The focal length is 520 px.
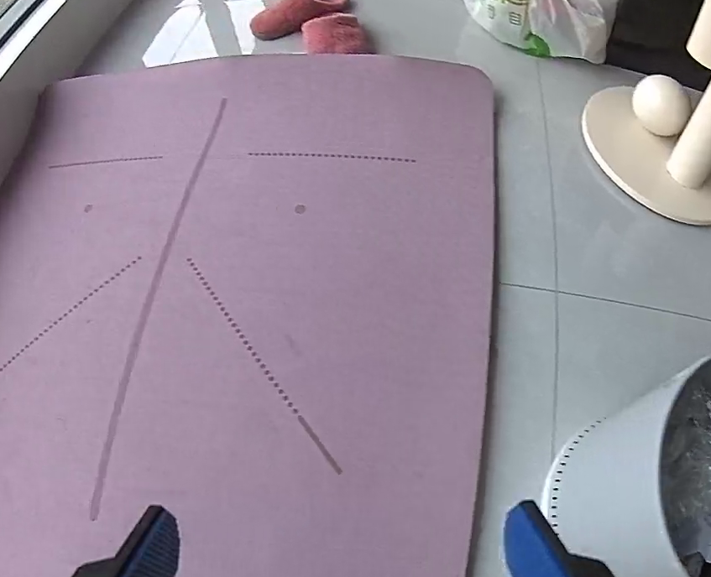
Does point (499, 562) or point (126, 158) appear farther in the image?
point (126, 158)

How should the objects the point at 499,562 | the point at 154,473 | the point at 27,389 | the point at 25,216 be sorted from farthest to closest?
the point at 25,216 > the point at 27,389 > the point at 154,473 > the point at 499,562

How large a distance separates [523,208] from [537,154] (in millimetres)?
127

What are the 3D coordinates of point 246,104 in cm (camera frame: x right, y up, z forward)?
(-19.6, 34.6, 89.7)

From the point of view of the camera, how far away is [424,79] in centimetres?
86.9

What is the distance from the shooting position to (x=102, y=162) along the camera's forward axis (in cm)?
88.3

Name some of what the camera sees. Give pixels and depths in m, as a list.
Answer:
- grey round trash bin (607, 473): 0.398 m
- purple yoga mat (254, 305): 0.705 m

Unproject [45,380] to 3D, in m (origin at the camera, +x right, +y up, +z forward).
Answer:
(-0.474, -0.123, 0.677)

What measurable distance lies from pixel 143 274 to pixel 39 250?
9.82 inches

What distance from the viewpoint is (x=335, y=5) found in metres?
1.037

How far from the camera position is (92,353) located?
2.266 ft

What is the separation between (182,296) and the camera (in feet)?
2.374

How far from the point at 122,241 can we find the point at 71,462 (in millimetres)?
362

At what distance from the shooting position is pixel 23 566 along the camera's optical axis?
1.769 feet

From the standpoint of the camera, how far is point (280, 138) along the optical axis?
2.812 feet

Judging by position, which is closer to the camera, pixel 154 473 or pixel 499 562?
pixel 499 562

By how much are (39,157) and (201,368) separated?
0.661 m

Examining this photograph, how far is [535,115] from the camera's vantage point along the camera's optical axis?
869mm
